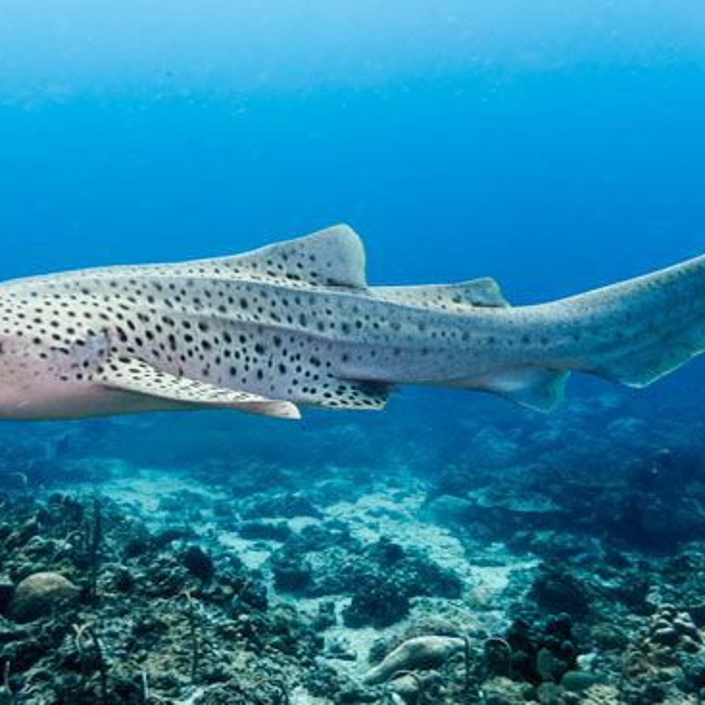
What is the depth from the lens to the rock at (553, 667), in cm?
432.4
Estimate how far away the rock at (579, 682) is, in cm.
409.4
